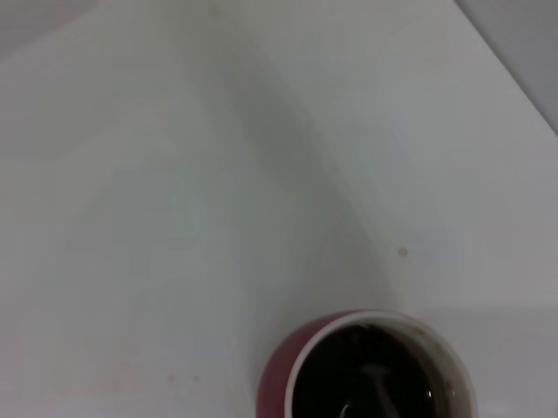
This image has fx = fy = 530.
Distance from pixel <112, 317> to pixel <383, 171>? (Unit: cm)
About 18.7 cm, straight-line.
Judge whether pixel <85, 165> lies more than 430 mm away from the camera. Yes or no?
no
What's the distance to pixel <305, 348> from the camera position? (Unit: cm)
Estimated at 22.0 cm.
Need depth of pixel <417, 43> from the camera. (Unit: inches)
Roughly 15.2 in from the viewpoint.
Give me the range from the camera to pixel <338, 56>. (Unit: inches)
Close to 14.6 in.
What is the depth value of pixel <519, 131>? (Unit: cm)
Around 37.0 cm.
